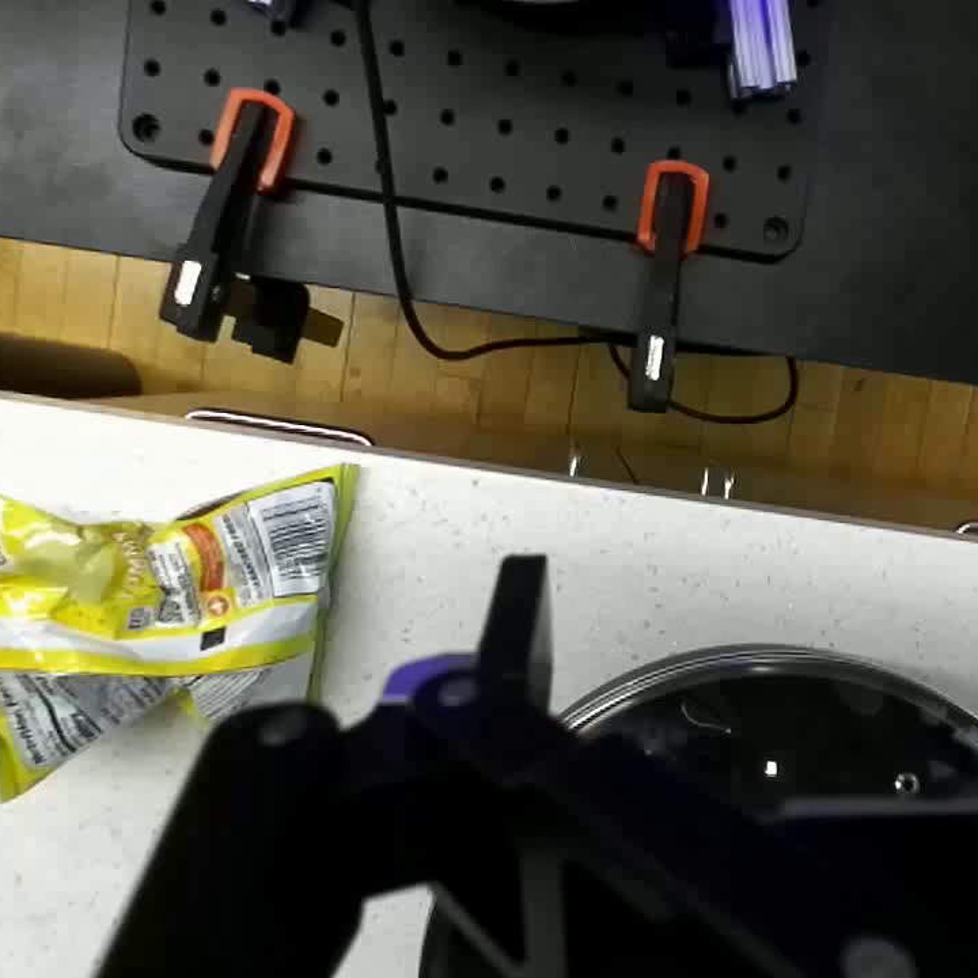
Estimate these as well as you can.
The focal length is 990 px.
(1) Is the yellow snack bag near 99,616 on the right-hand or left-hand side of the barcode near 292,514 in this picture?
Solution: Left.
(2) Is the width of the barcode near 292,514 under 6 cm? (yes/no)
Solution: Yes.
